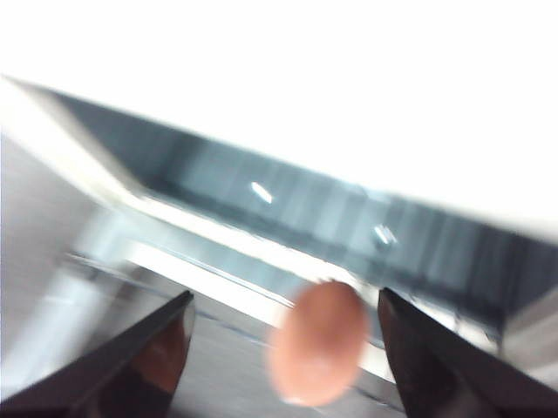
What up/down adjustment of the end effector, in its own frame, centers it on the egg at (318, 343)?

down by 1.7 in

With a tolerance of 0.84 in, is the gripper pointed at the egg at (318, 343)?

no

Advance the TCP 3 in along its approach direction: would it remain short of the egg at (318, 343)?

no

